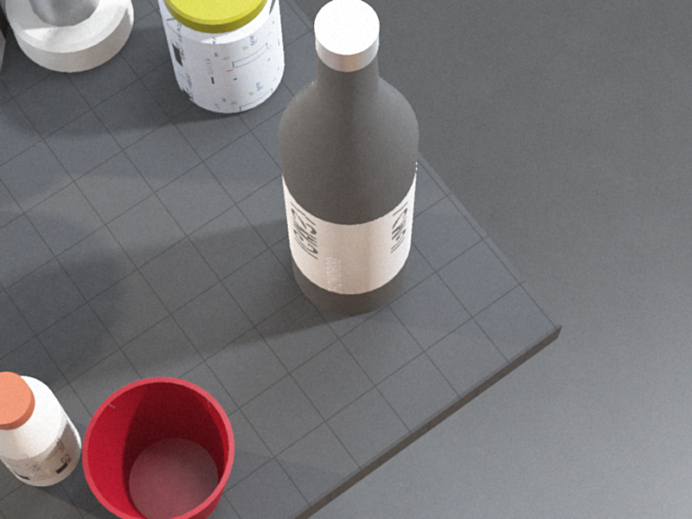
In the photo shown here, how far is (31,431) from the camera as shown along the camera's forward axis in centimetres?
85.9

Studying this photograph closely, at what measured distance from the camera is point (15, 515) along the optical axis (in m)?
0.93

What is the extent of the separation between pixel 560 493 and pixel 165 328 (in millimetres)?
909

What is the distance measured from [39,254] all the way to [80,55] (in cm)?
13.9

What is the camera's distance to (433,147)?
1944 millimetres

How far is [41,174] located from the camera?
1.02 m

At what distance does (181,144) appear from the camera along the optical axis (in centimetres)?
102.6

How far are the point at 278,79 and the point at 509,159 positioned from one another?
37.03 inches

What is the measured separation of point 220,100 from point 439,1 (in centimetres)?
105.9

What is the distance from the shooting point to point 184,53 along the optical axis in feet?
3.17

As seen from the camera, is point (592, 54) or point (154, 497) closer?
point (154, 497)

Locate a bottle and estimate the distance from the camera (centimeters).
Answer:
(35, 432), 86.1 centimeters

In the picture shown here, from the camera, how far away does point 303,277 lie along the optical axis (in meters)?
0.96

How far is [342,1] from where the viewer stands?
0.72 metres

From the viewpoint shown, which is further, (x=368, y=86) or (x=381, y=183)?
(x=381, y=183)

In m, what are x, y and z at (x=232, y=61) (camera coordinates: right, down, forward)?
(-0.072, -0.125, 0.964)

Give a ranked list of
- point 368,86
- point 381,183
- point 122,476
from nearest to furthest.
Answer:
1. point 368,86
2. point 381,183
3. point 122,476

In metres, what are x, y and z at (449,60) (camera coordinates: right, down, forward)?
(0.135, -0.261, 1.990)
